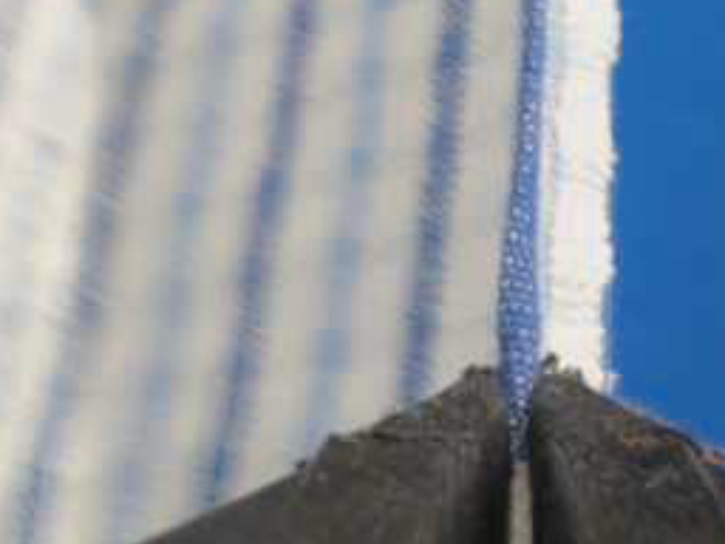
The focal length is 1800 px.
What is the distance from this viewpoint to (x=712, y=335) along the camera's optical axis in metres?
0.255

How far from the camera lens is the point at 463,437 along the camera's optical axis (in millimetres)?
124

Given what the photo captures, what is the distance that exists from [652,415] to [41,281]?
9.1 cm

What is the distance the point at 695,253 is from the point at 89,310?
0.088m

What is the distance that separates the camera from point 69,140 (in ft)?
0.901

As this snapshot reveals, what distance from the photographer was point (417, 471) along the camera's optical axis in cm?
11.7

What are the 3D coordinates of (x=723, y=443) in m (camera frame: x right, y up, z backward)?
(0.050, -0.024, -0.249)

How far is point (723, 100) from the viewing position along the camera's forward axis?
0.879 ft

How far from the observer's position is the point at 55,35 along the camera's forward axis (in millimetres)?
282

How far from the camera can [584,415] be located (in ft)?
0.427

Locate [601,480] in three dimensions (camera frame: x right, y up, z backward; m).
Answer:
(0.015, -0.013, -0.115)

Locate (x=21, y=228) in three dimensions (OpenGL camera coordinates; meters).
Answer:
(-0.050, 0.006, -0.270)

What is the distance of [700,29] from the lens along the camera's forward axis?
0.272 metres

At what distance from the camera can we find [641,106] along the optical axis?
26.8 centimetres
